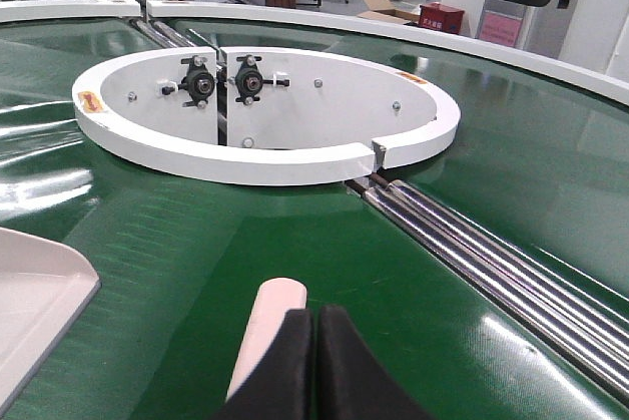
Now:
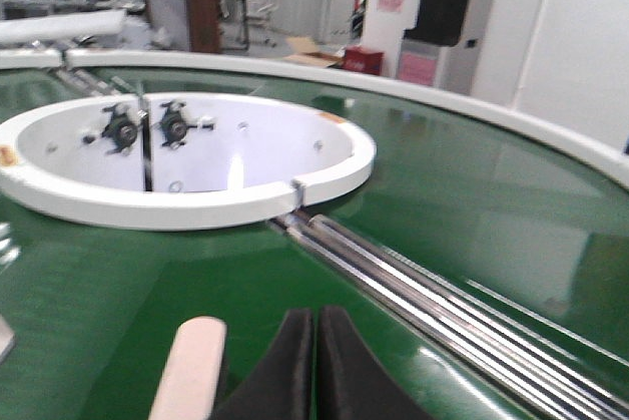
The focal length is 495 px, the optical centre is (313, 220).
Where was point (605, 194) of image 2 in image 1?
out of view
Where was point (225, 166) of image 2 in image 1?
[297, 125]
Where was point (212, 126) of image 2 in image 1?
[287, 83]
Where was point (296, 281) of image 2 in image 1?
[374, 246]
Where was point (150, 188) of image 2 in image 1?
[224, 143]
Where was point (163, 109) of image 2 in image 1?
[239, 63]
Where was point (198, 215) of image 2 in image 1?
[275, 171]
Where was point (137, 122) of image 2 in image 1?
[214, 75]
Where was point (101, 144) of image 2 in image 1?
[179, 96]
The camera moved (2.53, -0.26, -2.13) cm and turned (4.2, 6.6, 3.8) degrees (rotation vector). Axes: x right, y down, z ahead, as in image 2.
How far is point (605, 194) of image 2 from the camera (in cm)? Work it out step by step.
Same point in image 1: out of view, so can't triangulate
Estimated depth ≈ 91.3 cm
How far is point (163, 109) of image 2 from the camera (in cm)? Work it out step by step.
Same point in image 1: (239, 63)
Lens distortion: small
With the camera's turn undone = (239, 63) rotated by (-4.2, -6.6, -3.8) degrees = (172, 106)
Disparity in x = 172 - 163 = 9 px, too small to triangulate
Estimated depth ≈ 108.3 cm
